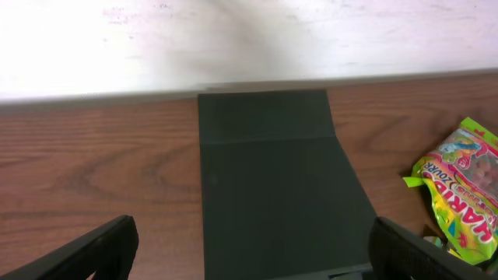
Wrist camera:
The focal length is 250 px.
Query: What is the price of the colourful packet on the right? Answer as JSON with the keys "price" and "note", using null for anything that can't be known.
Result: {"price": null, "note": "The price can't be told from the photo."}
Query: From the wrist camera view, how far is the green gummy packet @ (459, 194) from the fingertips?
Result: 37.4 centimetres
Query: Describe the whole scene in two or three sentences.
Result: A brown wood-grain surface holds a plain black, roughly rectangular object near the middle, with a brightly coloured packet over on the right. A white area runs along the top of the view. Two dark gripper fingers reach in from the bottom corners.
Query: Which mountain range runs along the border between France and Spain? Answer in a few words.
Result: The Pyrenees
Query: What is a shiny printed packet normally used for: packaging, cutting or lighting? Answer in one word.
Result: Packaging
